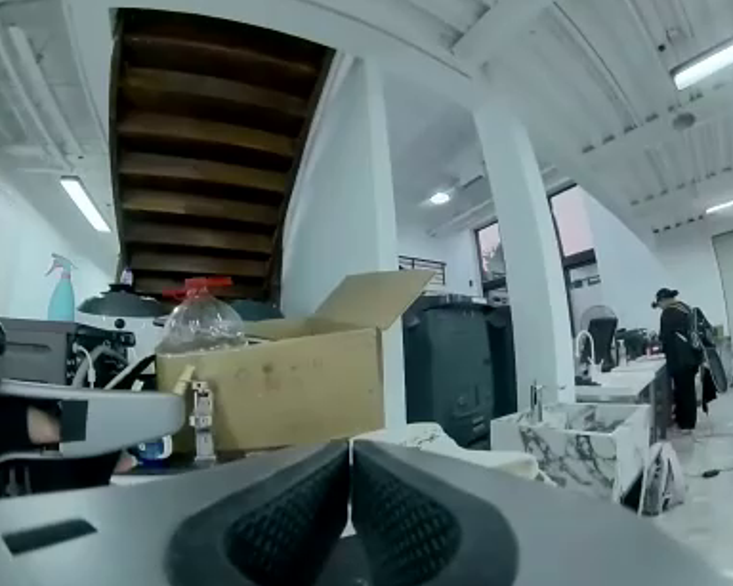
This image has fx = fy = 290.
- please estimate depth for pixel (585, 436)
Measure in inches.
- 26.1 in.
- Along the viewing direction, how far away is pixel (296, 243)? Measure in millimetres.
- 2302 mm.
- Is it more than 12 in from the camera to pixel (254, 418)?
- Yes.
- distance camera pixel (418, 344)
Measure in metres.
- 1.268 m.
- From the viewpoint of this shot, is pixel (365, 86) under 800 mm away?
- No.
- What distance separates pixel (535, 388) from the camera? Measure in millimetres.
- 1020 mm.
